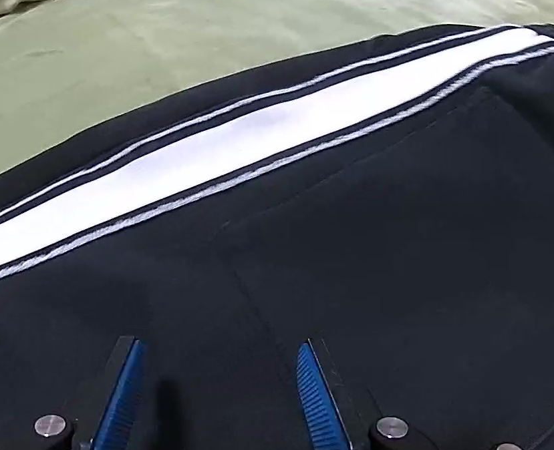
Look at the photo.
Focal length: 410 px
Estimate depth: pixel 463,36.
Roughly 22.7 centimeters.
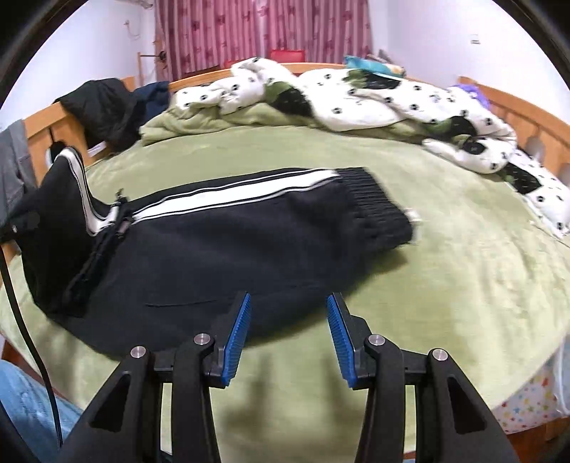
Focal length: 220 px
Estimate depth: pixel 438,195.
Roughly 35.3 centimeters.
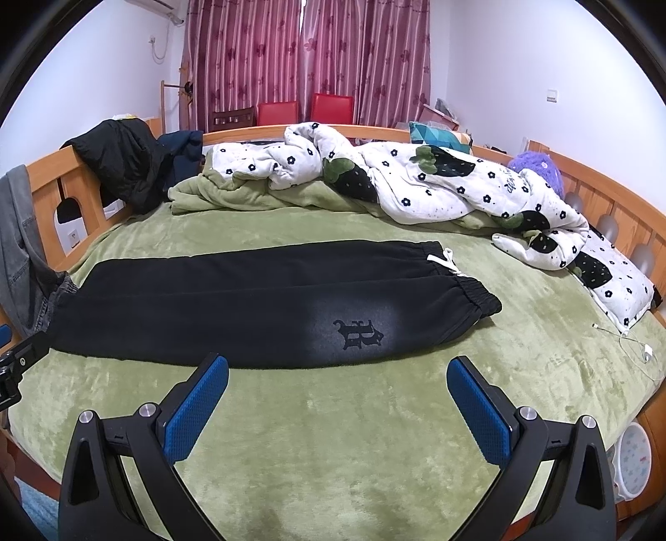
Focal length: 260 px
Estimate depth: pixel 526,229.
Roughly 62.6 centimeters.
